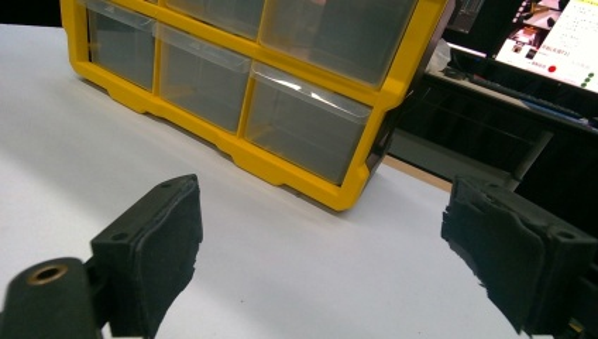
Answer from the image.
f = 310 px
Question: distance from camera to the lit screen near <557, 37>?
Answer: 1.26m or so.

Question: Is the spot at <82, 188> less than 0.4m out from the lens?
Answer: Yes

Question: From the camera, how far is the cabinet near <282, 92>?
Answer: 0.28m, roughly.

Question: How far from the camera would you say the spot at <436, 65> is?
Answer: It's roughly 1.06m from the lens.

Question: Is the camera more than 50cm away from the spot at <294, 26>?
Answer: No

